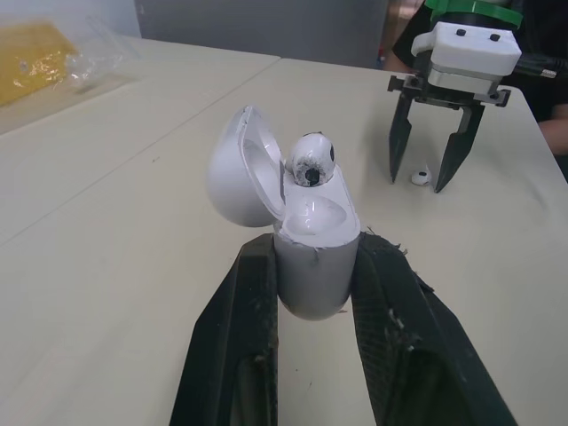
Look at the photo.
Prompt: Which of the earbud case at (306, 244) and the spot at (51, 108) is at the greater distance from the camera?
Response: The spot at (51, 108)

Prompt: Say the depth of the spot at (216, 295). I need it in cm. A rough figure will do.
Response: 7 centimetres

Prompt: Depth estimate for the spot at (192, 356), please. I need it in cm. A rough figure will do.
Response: 6 centimetres

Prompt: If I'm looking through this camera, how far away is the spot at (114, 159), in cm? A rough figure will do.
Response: 33 centimetres

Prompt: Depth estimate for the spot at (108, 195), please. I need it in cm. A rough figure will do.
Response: 28 centimetres

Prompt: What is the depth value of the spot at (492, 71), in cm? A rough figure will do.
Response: 20 centimetres

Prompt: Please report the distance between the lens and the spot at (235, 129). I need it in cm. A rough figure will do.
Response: 8 centimetres

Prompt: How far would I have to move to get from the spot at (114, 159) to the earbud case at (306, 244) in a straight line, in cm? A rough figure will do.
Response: 31 centimetres

